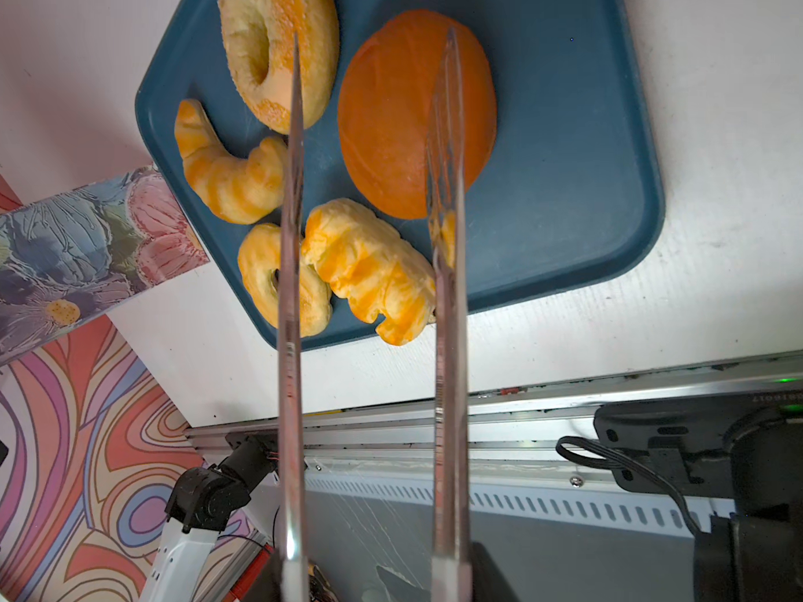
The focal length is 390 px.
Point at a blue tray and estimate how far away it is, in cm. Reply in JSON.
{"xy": [563, 200], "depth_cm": 22.5}
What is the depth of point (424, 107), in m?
0.199
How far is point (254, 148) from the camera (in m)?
0.302
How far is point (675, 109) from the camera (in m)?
0.183
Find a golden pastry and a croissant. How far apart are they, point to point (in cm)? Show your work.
Golden pastry: at (239, 186), depth ≈ 30.7 cm
Croissant: at (370, 266), depth ≈ 27.0 cm
Difference in the image plane ≈ 12.3 cm
Depth difference = 30.7 − 27.0 = 3.7 cm
Total distance = √(difference in the image plane² + depth difference²) = √(12.3² + 3.7²) = 12.8 cm
